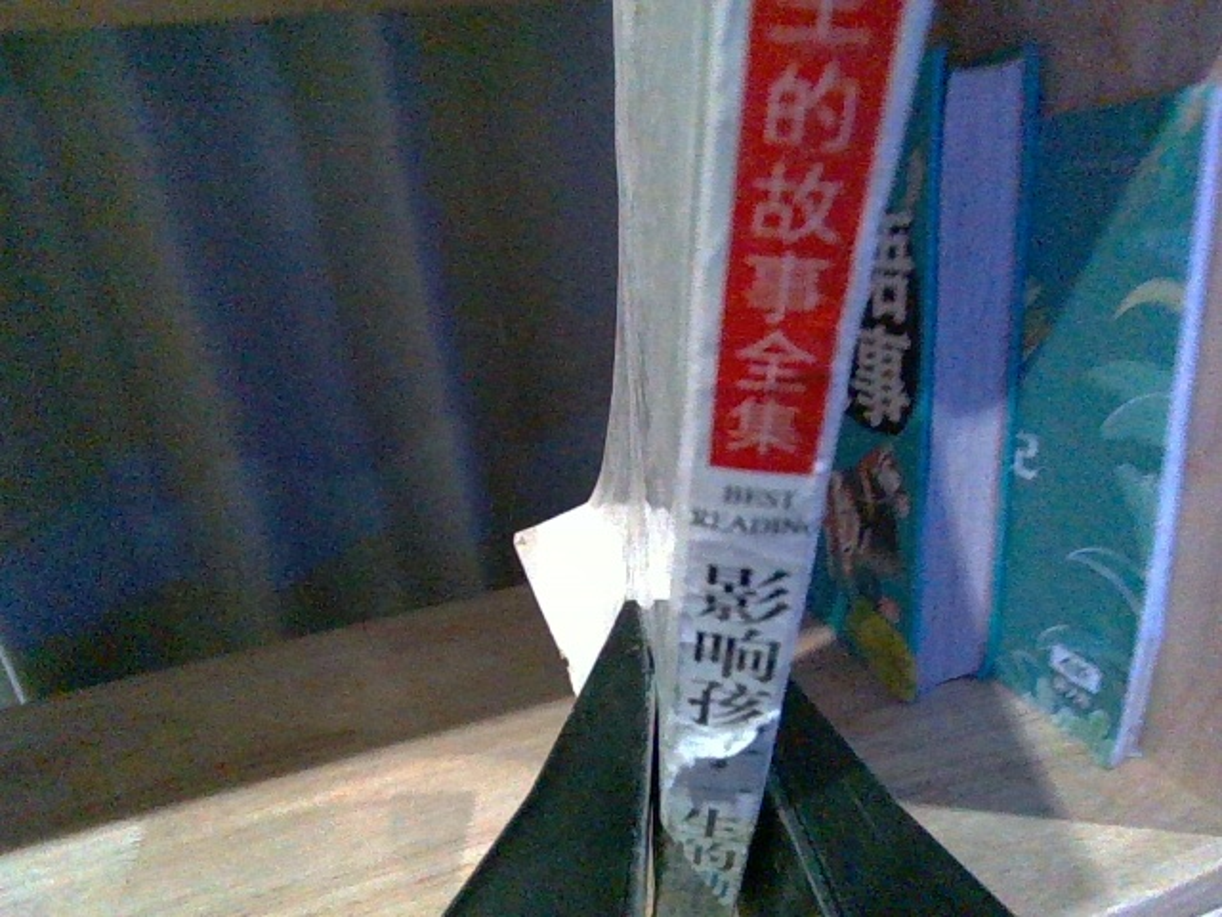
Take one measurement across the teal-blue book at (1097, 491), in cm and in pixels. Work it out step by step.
Real size ≈ 21.5 cm
Opposite edges: (1074, 735), (1134, 103)
Size in the image = sqrt((1134 - 1074)^2 + (735 - 103)^2) = 635 px
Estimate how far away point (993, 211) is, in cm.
25.0
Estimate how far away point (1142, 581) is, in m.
0.245
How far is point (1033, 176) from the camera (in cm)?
25.0
